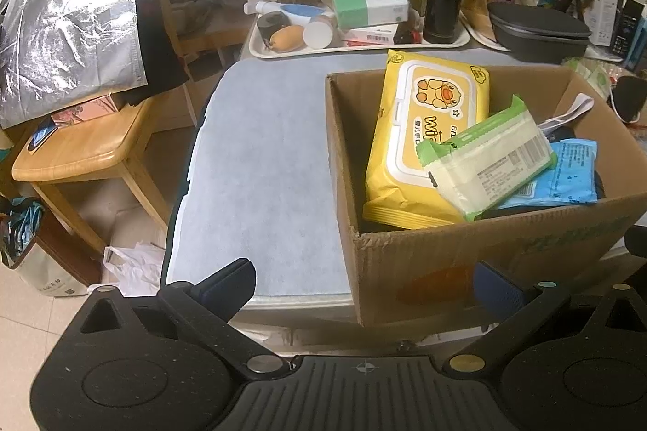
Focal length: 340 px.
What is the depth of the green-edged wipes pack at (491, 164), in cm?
22.7
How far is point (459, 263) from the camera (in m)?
0.22
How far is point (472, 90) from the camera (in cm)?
24.8
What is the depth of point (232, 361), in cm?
6.0
